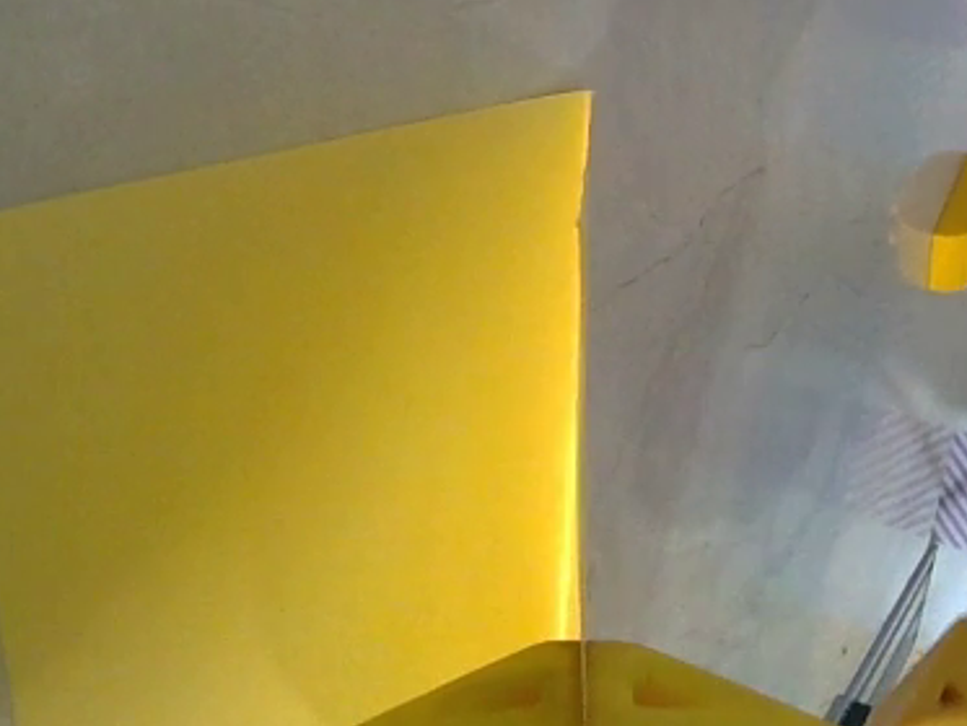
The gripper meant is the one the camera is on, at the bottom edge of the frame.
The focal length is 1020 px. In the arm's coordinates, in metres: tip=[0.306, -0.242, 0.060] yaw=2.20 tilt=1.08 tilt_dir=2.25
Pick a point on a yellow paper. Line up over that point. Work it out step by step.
Yellow paper: pixel (270, 390)
Going straight down, the gripper lands at: (246, 565)
Offset right in the picture ≈ 0.006 m
Offset up in the picture ≈ 0.019 m
Picture right, in the arm's axes = (cos(yaw), sin(yaw)) = (cos(2.20), sin(2.20)) = (-0.589, 0.808)
Picture up, in the arm's axes = (-sin(yaw), cos(yaw)) = (-0.808, -0.589)
Move = offset right × picture right + offset up × picture up = 0.006 × (-0.589, 0.808) + 0.019 × (-0.808, -0.589) = (-0.019, -0.006) m
Target = tip + move = (0.306, -0.242) + (-0.019, -0.006) = (0.287, -0.248) m
Length of the move = √((-0.019)² + (-0.006)²) = 0.01992 m
Lined up before the move (within 0.02 m)? 0.01992 < 0.02, so yes
